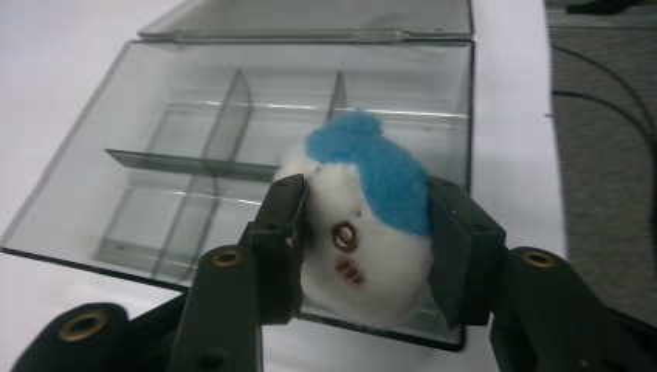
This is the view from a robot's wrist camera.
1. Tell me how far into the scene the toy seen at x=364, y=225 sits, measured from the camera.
It's roughly 8.9 cm from the lens.
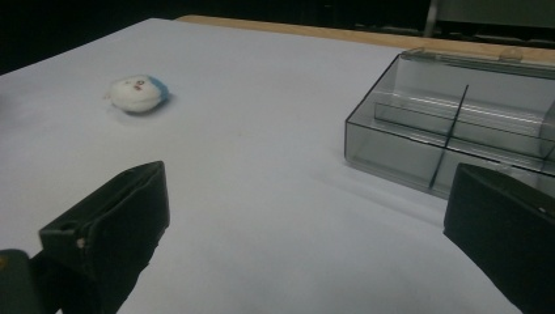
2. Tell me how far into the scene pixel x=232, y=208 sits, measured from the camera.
It's roughly 20.5 cm from the lens.
